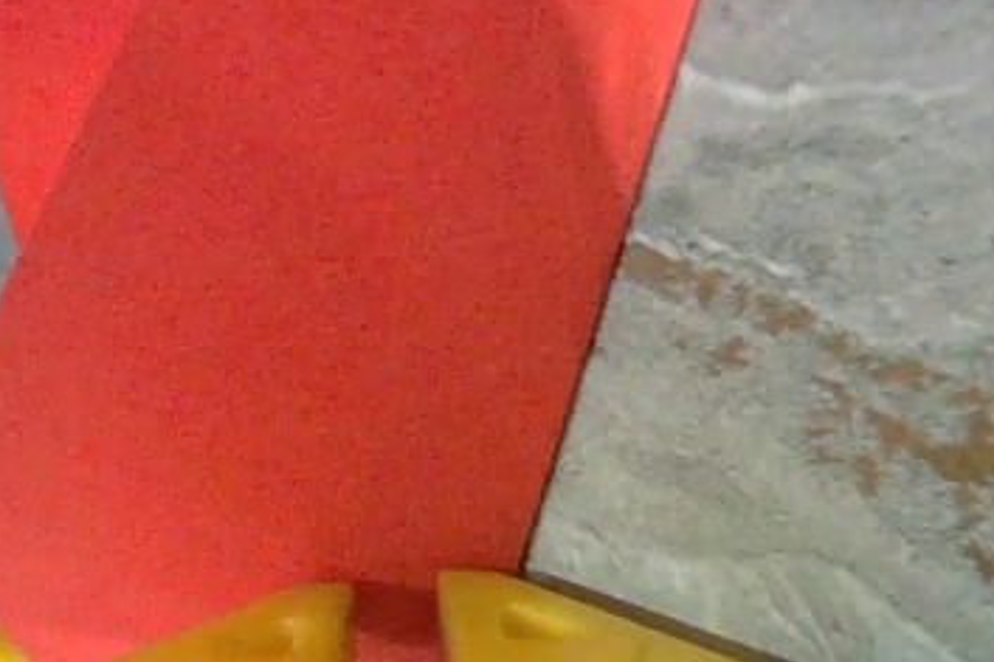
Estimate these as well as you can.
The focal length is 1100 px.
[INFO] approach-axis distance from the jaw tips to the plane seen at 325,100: 0.9 centimeters.
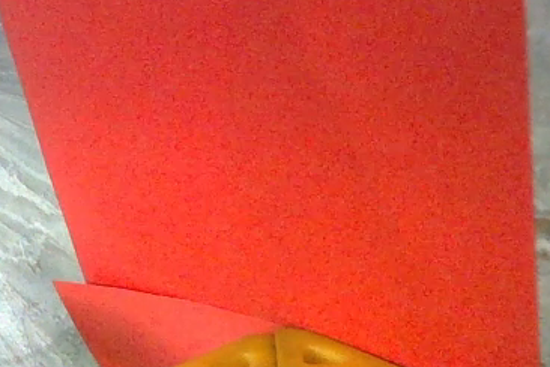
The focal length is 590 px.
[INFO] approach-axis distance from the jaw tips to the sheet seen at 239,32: 0.5 centimeters.
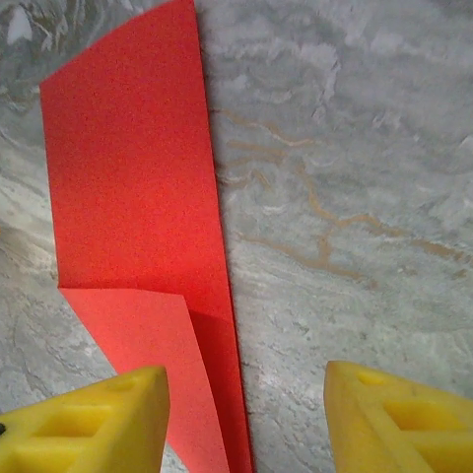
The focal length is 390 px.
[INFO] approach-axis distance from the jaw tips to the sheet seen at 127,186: 7.9 centimeters.
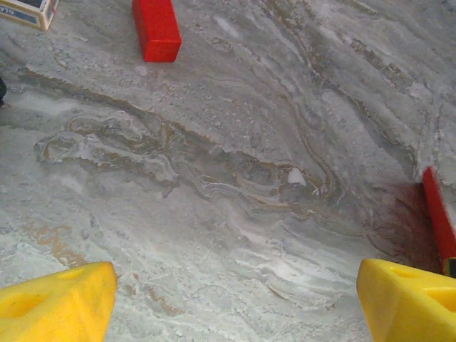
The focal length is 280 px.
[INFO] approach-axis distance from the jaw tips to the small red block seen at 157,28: 19.5 centimeters.
